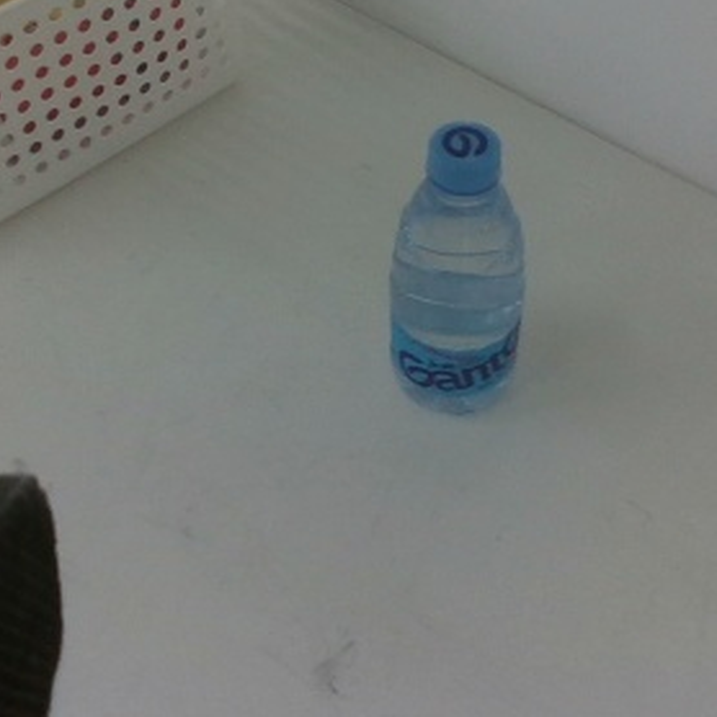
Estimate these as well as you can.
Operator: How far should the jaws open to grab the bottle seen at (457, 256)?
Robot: 5.9 cm
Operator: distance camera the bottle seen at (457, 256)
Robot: 50.6 cm
